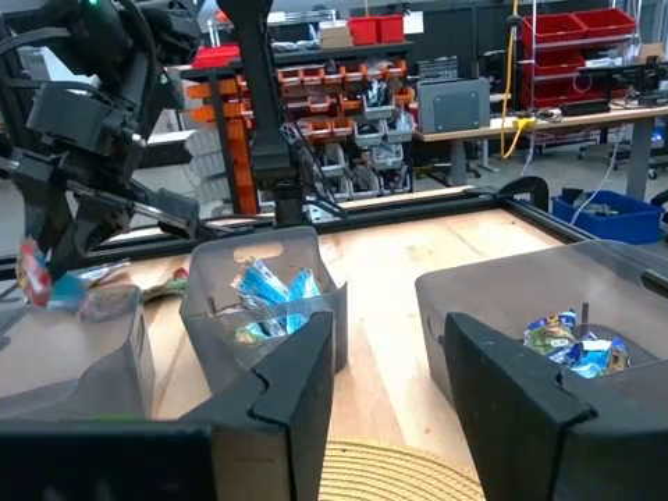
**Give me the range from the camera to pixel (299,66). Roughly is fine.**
88 in

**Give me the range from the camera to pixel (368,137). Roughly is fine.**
89 in

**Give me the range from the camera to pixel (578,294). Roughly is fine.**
16 in

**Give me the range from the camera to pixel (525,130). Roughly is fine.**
88 in

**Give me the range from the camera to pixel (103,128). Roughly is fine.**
13 in

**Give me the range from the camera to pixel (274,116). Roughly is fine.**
26 in

